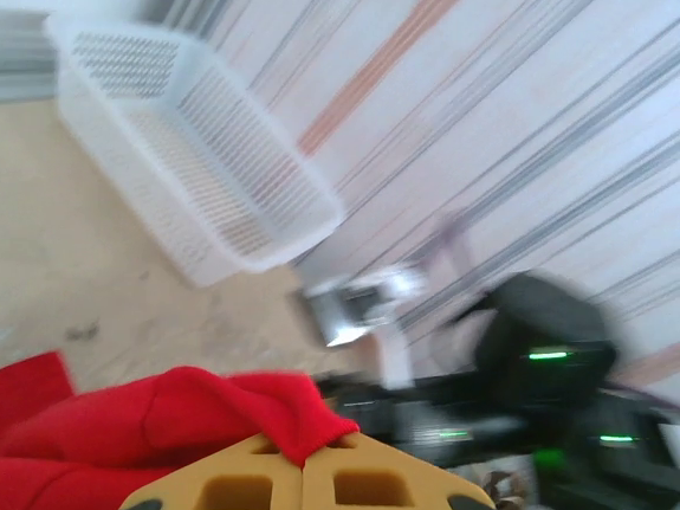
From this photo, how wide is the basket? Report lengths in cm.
It measures about 35.0 cm.
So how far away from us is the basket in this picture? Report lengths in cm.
Approximately 67.0 cm.
